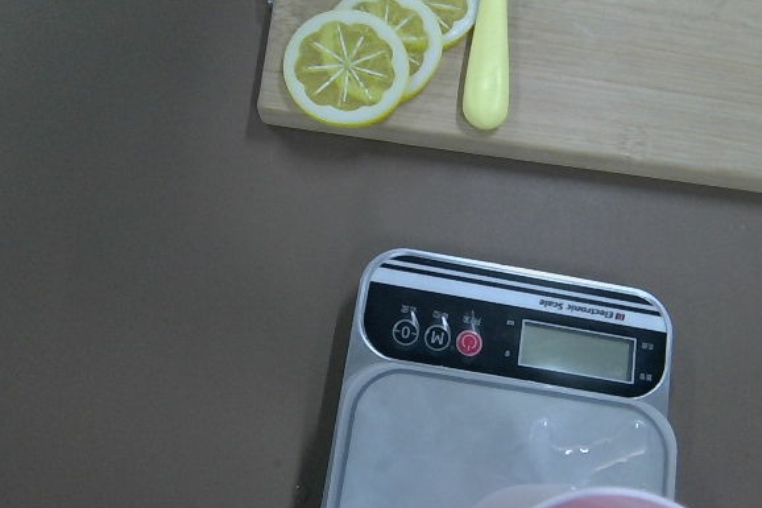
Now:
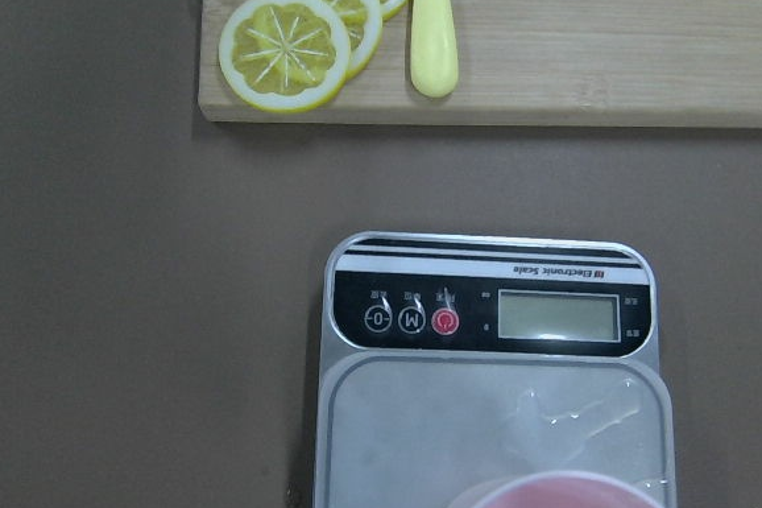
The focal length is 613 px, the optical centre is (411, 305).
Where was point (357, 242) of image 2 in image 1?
[394, 257]
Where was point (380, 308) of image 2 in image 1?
[408, 322]
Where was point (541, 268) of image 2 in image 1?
[566, 304]
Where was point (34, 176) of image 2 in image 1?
[91, 154]
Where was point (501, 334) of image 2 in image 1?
[521, 362]
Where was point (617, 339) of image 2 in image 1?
[631, 381]
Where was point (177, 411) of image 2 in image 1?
[200, 397]
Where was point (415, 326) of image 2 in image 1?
[440, 344]
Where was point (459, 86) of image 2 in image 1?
[506, 121]
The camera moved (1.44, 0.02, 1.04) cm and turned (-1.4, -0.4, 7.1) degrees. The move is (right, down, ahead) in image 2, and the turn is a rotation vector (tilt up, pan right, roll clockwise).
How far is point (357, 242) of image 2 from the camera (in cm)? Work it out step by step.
Same point in image 1: (394, 257)
Lens distortion: small
Without the rotation = (394, 257) rotated by (1.4, 0.4, -7.1) degrees = (391, 244)
Parallax in x = 391 - 357 = 34 px
Pixels from centre = 391 - 411 = -20 px
Depth = (focal length * move right - pixels from centre * move ahead) / parallax = (613 * 1.44 - (-20) * 1.04) / 34 = (882.72 - (-20.8)) / 34 = 903.52 / 34 = 26.6 cm
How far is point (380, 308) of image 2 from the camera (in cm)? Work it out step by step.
Same point in image 1: (408, 322)
Lens distortion: small
Without the rotation = (408, 322) rotated by (1.4, 0.4, -7.1) degrees = (413, 307)
Parallax in x = 413 - 380 = 33 px
Pixels from centre = 413 - 411 = 2 px
Depth = (focal length * move right - pixels from centre * move ahead) / parallax = (613 * 1.44 - 2 * 1.04) / 33 = (882.72 - 2.08) / 33 = 880.64 / 33 = 26.7 cm
